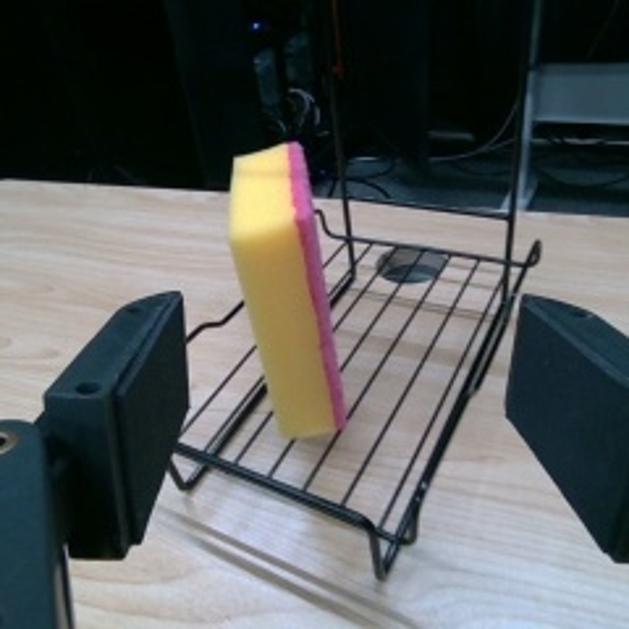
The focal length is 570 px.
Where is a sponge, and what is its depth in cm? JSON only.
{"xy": [273, 239], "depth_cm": 19.3}
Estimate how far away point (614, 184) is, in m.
1.66
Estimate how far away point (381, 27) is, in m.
1.49
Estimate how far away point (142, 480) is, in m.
0.08
